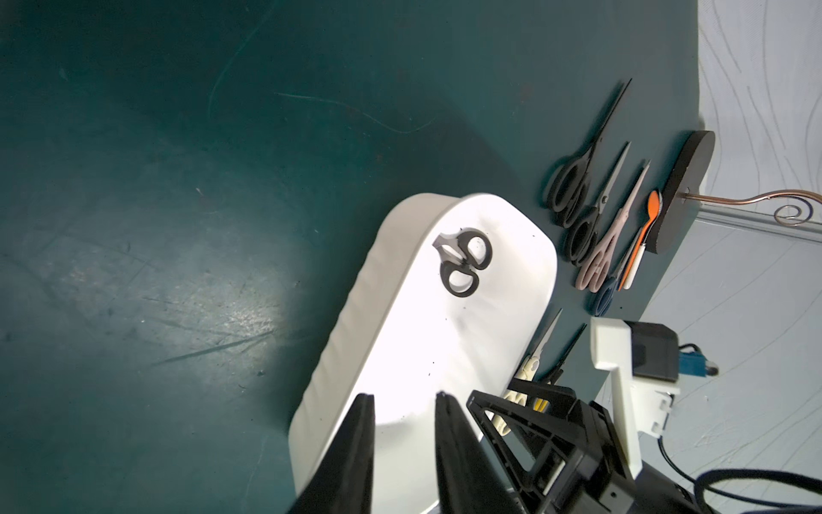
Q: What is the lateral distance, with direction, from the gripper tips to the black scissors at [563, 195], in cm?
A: 17.4 cm to the right to line up with the black scissors at [563, 195].
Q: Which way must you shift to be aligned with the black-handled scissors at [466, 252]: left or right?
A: Easy: right.
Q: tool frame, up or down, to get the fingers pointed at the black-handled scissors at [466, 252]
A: In the gripper's own frame, the vertical direction toward the black-handled scissors at [466, 252] is down.
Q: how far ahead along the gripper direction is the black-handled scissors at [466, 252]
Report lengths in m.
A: It's 0.148 m.
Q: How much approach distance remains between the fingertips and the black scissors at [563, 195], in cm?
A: Still 24.8 cm.
